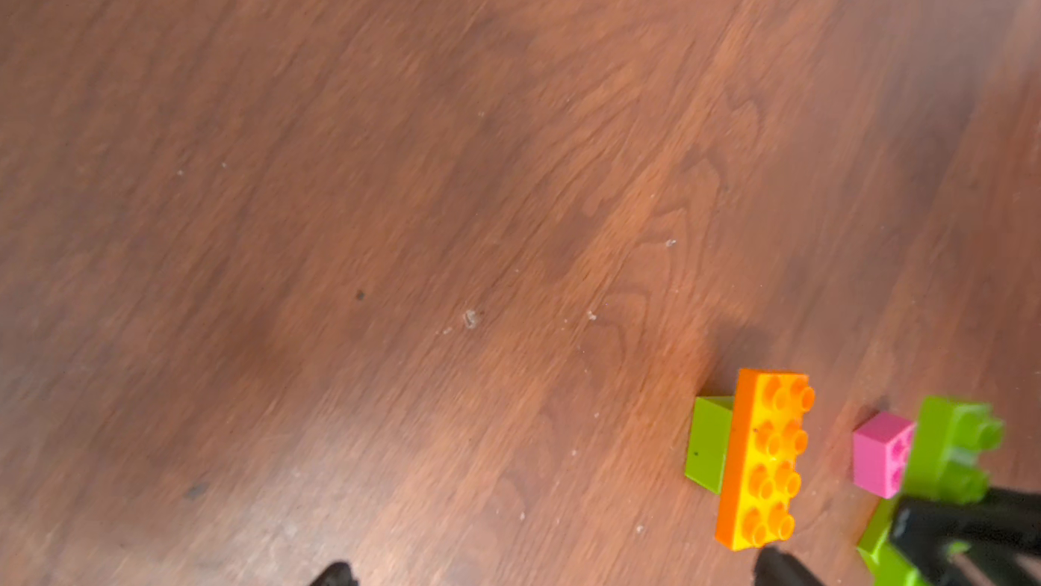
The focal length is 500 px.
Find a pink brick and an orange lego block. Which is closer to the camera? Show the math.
Pink brick: at (887, 435), depth ~ 27.4 cm
Orange lego block: at (773, 403), depth ~ 18.4 cm
Comparison: 18.4 < 27.4
Closer: orange lego block
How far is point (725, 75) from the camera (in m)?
0.199
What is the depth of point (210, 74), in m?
0.115
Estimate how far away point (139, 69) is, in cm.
10.8
